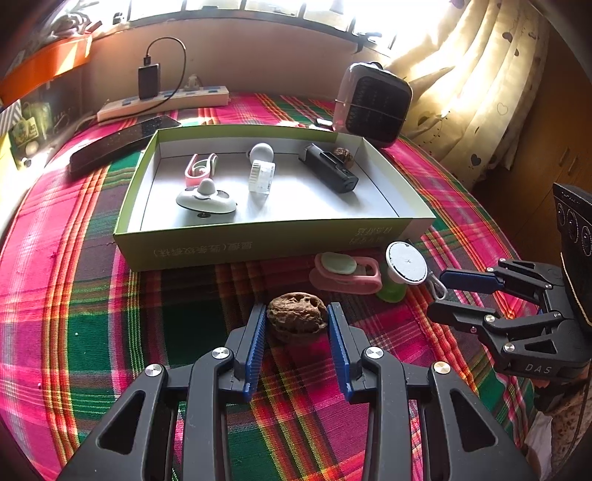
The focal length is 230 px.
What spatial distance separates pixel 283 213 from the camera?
0.598 ft

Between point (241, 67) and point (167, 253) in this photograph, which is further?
point (241, 67)

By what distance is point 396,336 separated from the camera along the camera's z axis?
5.39 inches

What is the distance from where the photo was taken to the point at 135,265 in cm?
11.4

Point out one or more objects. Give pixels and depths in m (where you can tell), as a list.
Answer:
- white gadget (205, 197): 0.142 m
- green box (258, 248): 0.137 m
- white ball (261, 150): 0.199 m
- plaid cloth (92, 333)
- walnut (298, 321): 0.105 m
- pink holder (347, 279): 0.132 m

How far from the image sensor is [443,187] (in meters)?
0.325

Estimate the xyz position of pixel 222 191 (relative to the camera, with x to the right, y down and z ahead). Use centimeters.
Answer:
(-5.3, -4.4, 15.6)

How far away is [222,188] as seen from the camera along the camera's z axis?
0.185 metres

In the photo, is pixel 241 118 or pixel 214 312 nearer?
pixel 214 312

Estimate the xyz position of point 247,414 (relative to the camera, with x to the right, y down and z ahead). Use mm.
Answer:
(-24, 82, 92)

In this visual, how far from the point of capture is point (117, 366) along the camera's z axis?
0.279 feet

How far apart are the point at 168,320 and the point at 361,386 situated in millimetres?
106

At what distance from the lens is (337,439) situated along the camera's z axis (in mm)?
90

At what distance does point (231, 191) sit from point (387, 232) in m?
0.132

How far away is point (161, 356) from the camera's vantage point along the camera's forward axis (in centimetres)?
9.8

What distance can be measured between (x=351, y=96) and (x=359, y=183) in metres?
0.149

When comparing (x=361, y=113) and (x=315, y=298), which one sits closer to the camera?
(x=315, y=298)

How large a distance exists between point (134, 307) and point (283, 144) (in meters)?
0.214
